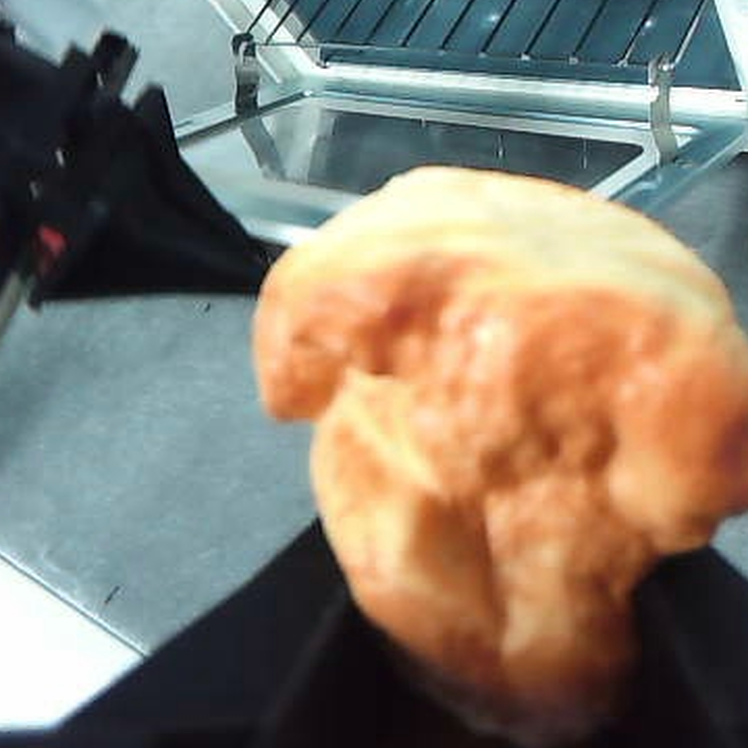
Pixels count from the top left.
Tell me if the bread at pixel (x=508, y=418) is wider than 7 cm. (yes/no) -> No
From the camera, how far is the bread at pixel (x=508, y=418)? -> 7.7 cm
